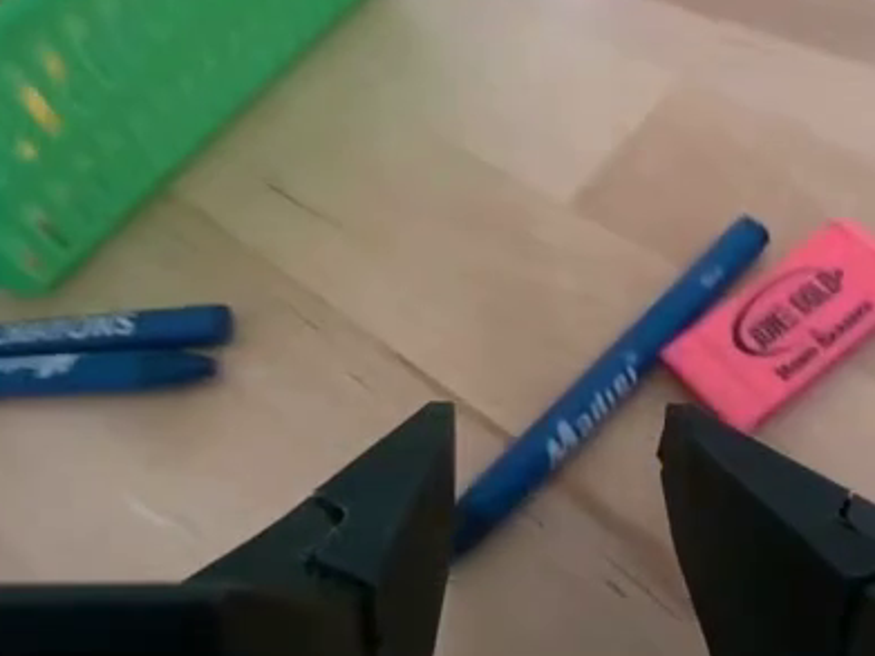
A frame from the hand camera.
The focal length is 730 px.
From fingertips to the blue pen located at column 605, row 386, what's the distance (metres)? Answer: approx. 0.020 m
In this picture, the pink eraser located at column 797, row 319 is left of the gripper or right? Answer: right
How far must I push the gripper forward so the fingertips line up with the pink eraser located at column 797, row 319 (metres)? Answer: approx. 0.022 m
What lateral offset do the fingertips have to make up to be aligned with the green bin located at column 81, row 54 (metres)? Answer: left: 0.089 m
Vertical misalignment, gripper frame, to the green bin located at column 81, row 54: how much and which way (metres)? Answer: up: 0.052 m
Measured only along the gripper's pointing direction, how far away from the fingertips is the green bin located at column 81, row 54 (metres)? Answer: approx. 0.046 m
